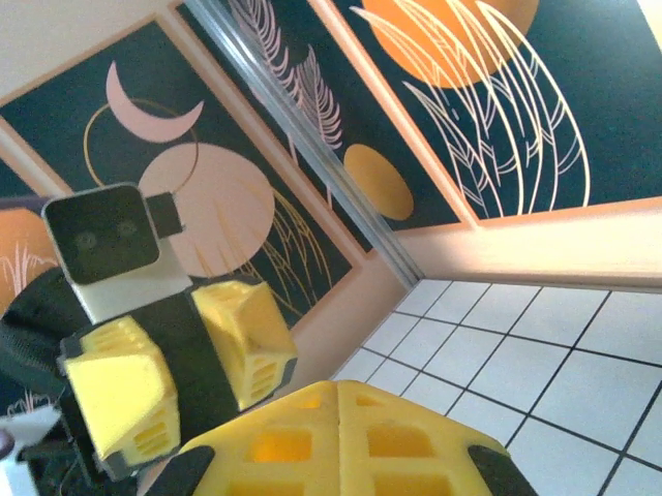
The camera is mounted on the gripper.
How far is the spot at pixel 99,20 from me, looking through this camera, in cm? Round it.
70
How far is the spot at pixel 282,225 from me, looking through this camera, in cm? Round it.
83
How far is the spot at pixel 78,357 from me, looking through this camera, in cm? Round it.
14
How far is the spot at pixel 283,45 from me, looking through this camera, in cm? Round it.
71
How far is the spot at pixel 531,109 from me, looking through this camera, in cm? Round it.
45
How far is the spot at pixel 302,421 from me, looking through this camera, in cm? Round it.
7
